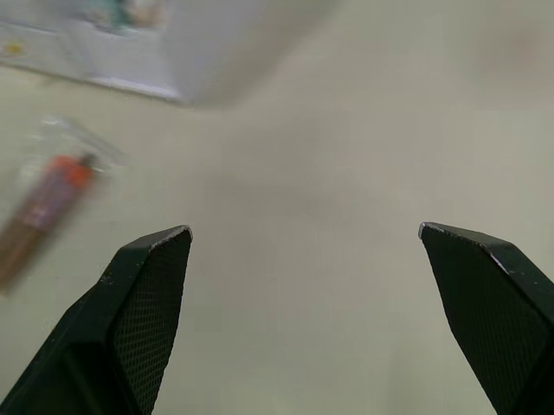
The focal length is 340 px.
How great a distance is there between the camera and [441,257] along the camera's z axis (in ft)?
0.299

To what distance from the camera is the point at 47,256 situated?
0.236 metres

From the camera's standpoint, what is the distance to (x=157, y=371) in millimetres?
73

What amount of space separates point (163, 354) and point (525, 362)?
0.236 ft

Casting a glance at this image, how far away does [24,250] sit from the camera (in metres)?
0.238

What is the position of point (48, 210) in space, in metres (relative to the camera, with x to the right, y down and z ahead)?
(-0.167, 0.005, 0.251)

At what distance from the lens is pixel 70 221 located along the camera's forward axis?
0.816ft

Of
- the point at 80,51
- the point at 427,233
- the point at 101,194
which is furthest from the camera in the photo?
the point at 80,51

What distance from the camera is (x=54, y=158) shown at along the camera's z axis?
11.24 inches

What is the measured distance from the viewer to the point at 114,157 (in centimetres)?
27.7

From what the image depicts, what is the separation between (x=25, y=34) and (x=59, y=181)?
0.160 meters

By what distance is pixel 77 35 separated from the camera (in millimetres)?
299

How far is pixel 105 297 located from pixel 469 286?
0.252ft

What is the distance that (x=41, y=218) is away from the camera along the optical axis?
9.72 inches

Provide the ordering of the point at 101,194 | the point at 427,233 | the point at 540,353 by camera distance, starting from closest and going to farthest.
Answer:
1. the point at 540,353
2. the point at 427,233
3. the point at 101,194

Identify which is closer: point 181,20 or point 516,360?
point 516,360

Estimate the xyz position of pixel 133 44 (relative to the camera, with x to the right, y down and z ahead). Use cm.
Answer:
(-11.5, -12.8, 27.5)

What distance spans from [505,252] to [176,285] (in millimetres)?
76

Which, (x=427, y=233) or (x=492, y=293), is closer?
(x=492, y=293)

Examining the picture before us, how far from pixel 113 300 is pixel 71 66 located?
34.9cm

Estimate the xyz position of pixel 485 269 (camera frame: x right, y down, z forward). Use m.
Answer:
(0.044, 0.014, 0.072)

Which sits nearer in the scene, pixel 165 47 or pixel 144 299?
pixel 144 299
